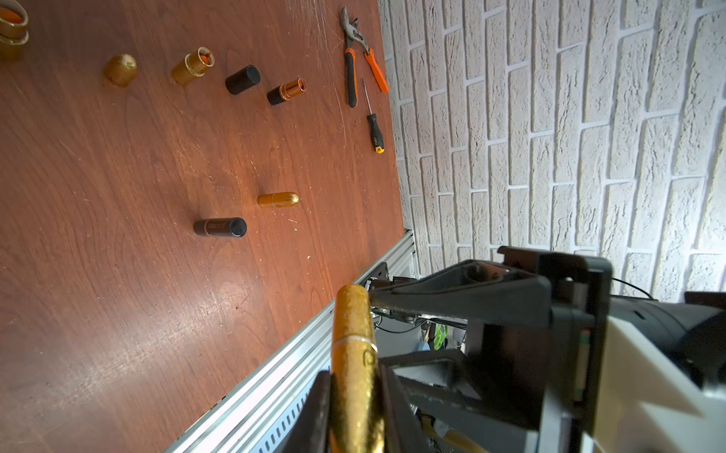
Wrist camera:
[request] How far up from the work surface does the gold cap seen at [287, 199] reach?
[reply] 0.066 m
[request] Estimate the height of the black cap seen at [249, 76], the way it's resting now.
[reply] 0.044 m
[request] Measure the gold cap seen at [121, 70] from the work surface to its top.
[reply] 0.036 m
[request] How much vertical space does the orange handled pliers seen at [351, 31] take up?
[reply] 0.015 m
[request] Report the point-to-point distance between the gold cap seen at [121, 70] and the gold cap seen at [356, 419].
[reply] 0.324 m
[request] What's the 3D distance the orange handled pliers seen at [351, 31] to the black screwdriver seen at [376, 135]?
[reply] 0.202 m
